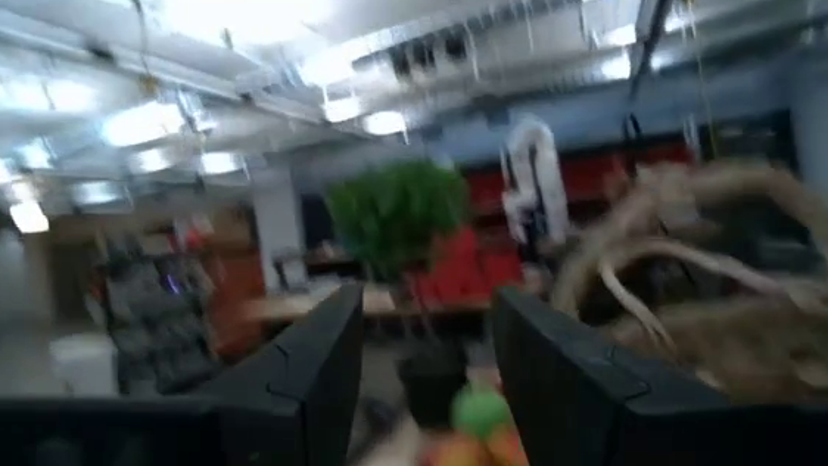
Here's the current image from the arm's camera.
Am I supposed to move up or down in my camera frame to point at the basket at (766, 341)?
down
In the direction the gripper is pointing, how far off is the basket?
24 centimeters
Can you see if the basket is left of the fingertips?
no
